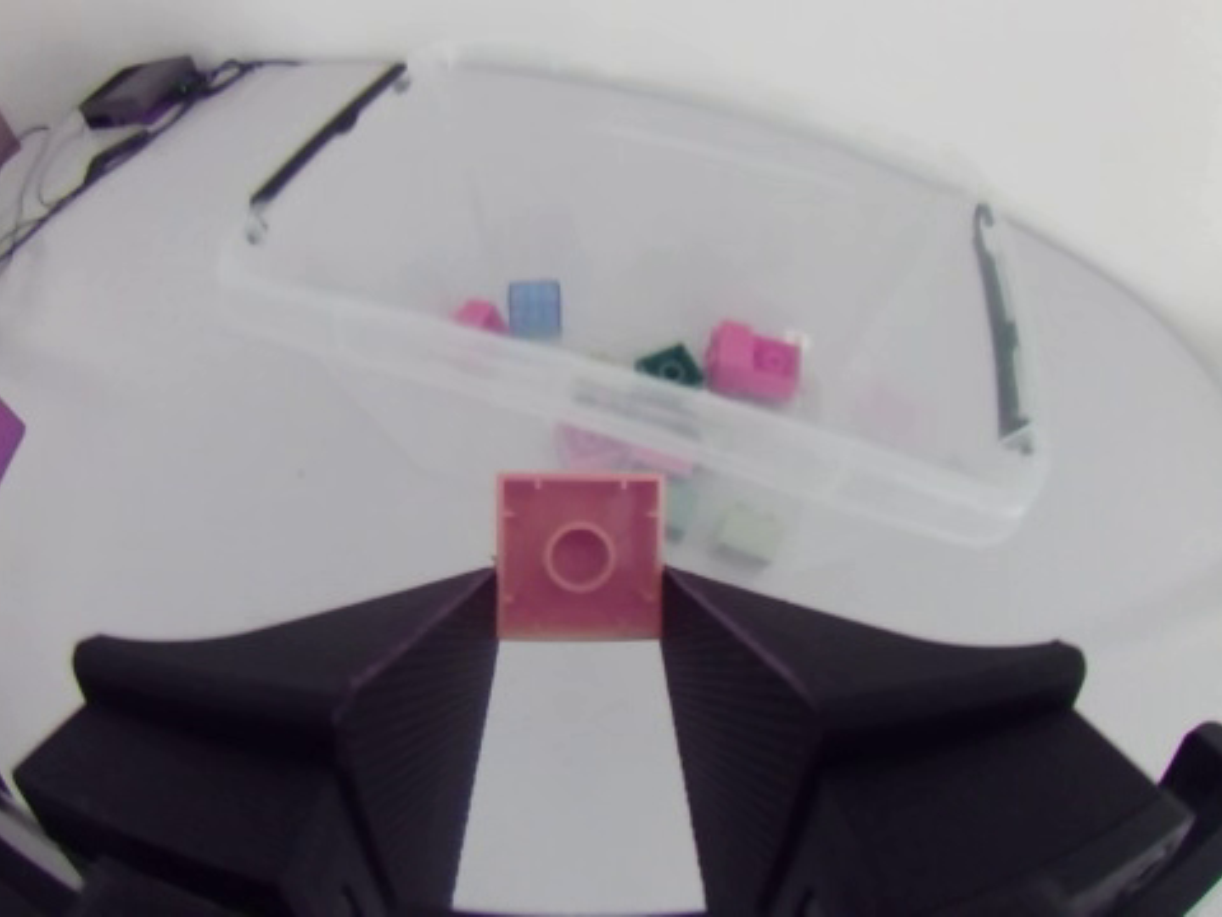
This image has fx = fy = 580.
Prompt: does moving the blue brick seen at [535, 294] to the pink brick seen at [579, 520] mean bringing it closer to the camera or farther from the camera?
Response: closer

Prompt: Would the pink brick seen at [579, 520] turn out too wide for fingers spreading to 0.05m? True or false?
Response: false

